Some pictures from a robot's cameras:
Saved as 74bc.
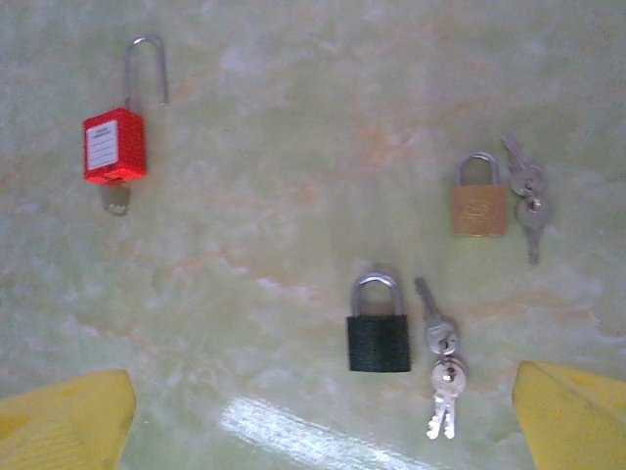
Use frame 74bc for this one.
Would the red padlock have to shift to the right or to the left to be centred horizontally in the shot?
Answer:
right
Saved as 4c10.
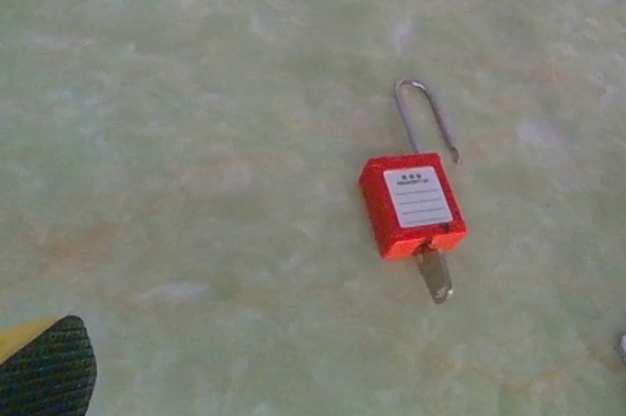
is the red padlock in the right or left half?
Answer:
right
